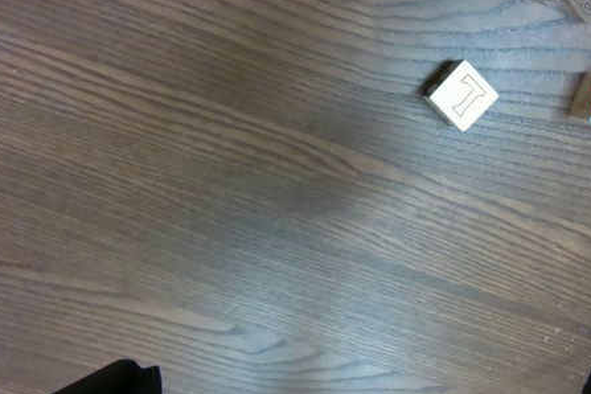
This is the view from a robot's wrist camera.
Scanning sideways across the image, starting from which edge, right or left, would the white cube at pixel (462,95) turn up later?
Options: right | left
left
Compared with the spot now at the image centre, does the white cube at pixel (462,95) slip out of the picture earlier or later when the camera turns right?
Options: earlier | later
later
